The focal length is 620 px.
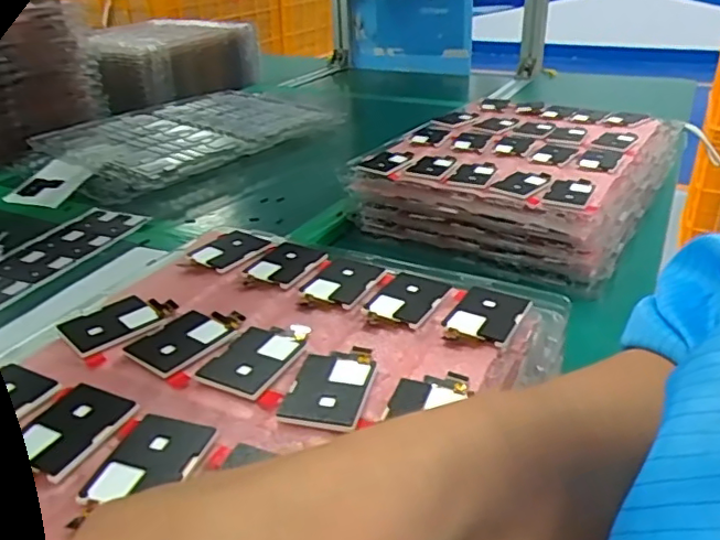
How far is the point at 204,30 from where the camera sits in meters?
1.058

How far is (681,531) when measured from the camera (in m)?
0.144

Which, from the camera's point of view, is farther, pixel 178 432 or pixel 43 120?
pixel 43 120

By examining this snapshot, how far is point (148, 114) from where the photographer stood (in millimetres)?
829

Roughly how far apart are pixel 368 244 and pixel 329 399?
0.332 m

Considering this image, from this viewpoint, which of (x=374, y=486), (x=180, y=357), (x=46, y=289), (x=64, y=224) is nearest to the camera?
(x=374, y=486)

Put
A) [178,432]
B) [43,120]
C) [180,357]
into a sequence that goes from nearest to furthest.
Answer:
[178,432] → [180,357] → [43,120]

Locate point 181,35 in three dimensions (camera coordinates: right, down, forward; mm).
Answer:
(-298, -391, 1030)

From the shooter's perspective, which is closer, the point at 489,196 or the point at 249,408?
the point at 249,408

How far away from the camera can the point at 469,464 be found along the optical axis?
6.24 inches

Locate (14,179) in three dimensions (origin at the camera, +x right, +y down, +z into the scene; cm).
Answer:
(-40.3, -10.6, 72.1)

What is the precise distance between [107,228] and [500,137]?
408 millimetres

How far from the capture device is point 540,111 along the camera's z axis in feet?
2.405

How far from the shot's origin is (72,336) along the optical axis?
12.60 inches

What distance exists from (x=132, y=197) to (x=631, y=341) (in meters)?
0.547

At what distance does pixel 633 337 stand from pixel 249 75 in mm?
1025

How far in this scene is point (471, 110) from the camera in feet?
2.435

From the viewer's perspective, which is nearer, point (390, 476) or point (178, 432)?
point (390, 476)

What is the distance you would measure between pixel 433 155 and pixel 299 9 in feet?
5.281

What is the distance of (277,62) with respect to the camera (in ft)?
4.049

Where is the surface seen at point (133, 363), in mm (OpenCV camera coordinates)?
(-112, 46, 307)

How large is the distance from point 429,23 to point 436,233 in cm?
84.9

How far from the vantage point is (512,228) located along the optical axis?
520mm
